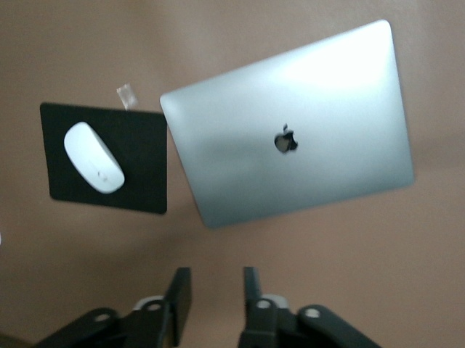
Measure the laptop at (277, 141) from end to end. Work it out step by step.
Physical size ~ 30.2 cm
Edges: (186, 172), (401, 100)
Size in the image = sqrt((401 - 186)**2 + (172 - 100)**2) = 227 px
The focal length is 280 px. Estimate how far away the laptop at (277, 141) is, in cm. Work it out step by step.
Distance from the camera = focal length * physical size / size in the image = 280 * 30.2 / 227 = 37.3 cm
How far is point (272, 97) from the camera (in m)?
0.371
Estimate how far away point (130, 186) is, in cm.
44.5
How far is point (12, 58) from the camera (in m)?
0.414
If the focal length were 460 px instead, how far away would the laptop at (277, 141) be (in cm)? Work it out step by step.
Distance from the camera = focal length * physical size / size in the image = 460 * 30.2 / 227 = 61.2 cm
